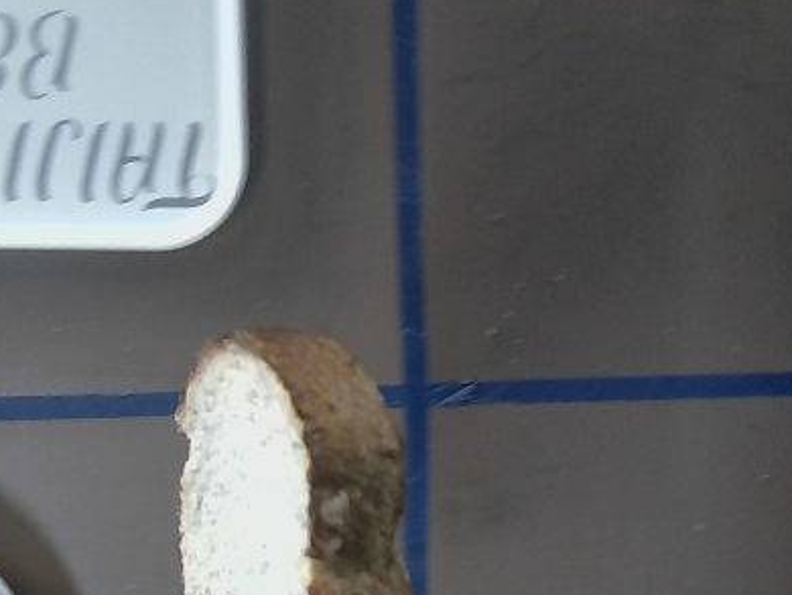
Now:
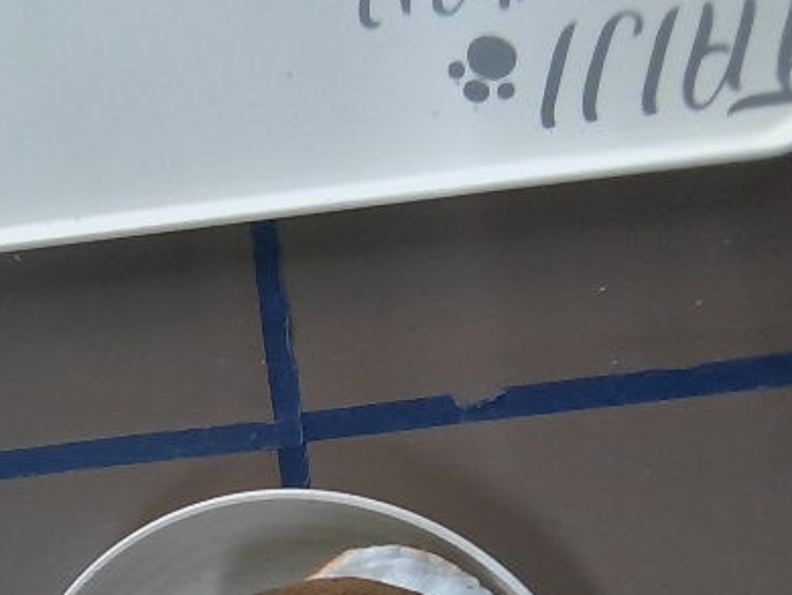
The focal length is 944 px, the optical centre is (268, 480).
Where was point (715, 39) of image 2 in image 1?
[134, 152]
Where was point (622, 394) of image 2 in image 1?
[70, 412]
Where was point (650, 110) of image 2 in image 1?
[87, 199]
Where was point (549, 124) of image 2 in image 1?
[11, 199]
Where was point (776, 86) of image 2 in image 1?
[178, 194]
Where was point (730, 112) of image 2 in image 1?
[145, 208]
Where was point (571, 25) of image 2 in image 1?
[27, 123]
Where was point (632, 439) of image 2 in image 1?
[77, 446]
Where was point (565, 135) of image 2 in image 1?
[23, 209]
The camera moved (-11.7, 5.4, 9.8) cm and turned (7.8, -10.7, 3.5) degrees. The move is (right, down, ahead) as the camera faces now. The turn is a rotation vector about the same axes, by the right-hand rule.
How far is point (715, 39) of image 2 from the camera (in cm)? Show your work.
Match in image 1: (134, 152)
Lens distortion: small
Without the rotation = (134, 152) rotated by (-7.8, 10.7, -3.5) degrees = (298, 296)
Disparity in x = 298 − 715 = -417 px
Pixels from centre = 298 − 268 = 30 px
Depth = (focal length × move right − pixels from centre × move ahead) / disparity = (944 × (-11.7) − 30 × 9.8) / (-417) = (-11044.8 − 294) / (-417) = -11338.8 / (-417) = 27.2 cm
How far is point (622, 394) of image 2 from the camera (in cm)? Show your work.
Match in image 1: (70, 412)
Lens distortion: small
Without the rotation = (70, 412) rotated by (-7.8, 10.7, -3.5) degrees = (249, 548)
Disparity in x = 249 − 622 = -373 px
Pixels from centre = 249 − 268 = -19 px
Depth = (focal length × move right − pixels from centre × move ahead) / disparity = (944 × (-11.7) − (-19) × 9.8) / (-373) = (-11044.8 − (-186.2)) / (-373) = -10858.6 / (-373) = 29.1 cm
